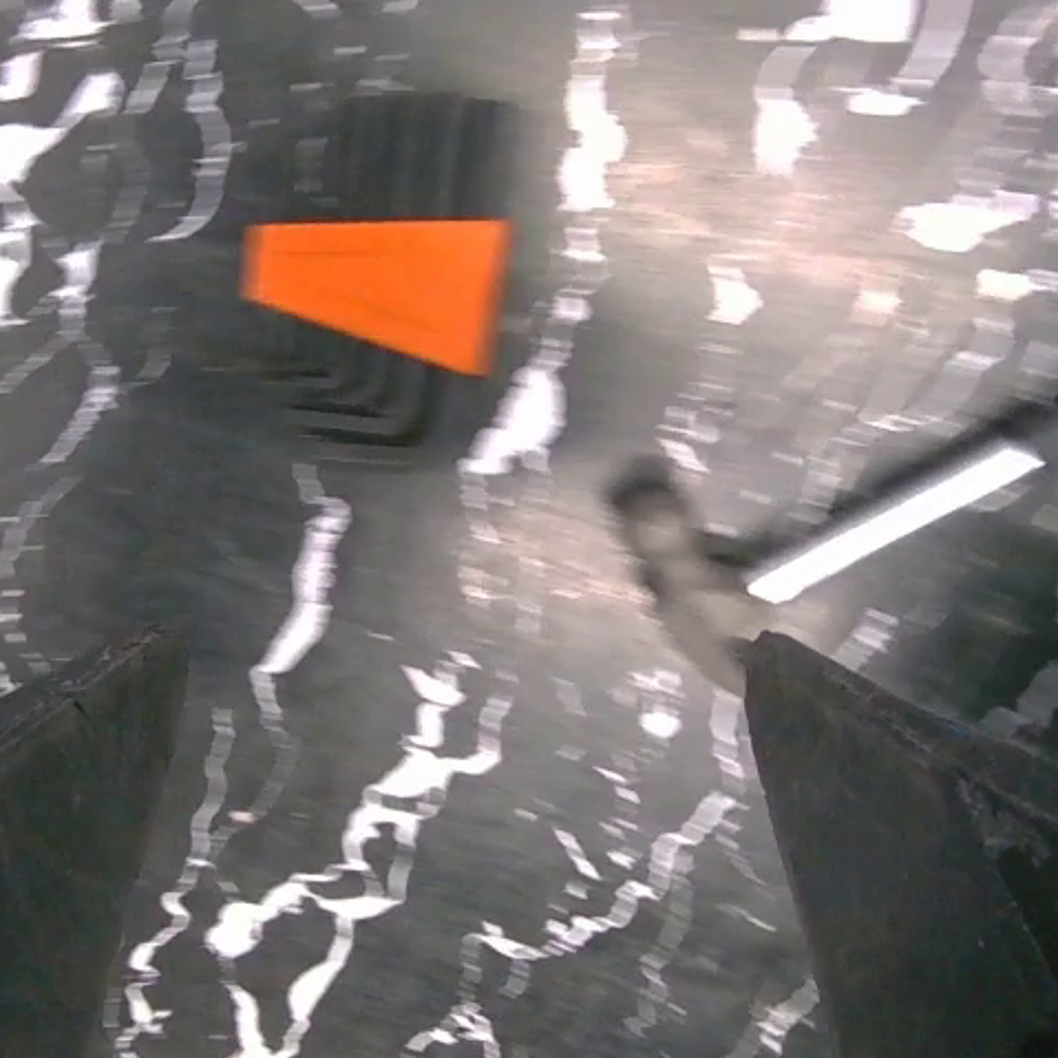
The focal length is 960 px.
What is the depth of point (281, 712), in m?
0.241
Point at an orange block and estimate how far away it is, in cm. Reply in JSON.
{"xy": [392, 281], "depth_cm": 19.6}
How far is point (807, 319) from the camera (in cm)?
20.7
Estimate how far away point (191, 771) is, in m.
0.247
